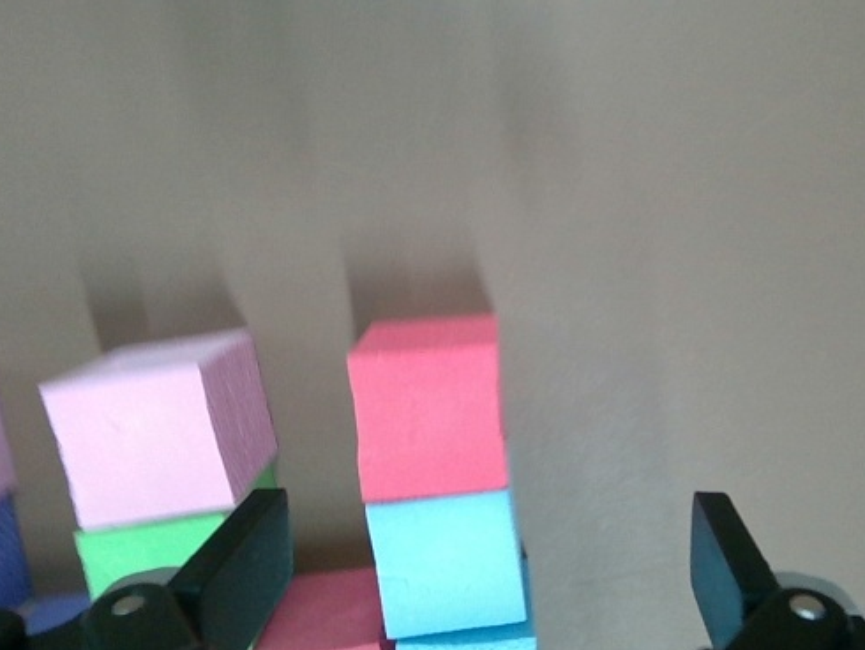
Q: Estimate the light blue block at (447, 551)'s real width, not how big it looks in the image. (in mm)
A: 57
Q: The light blue block at (447, 551) is how far from the camera? (in mm)
A: 273
Q: In the actual world, the pink block at (161, 424) is how far from the light blue block at (447, 551)? (in mm)
A: 124
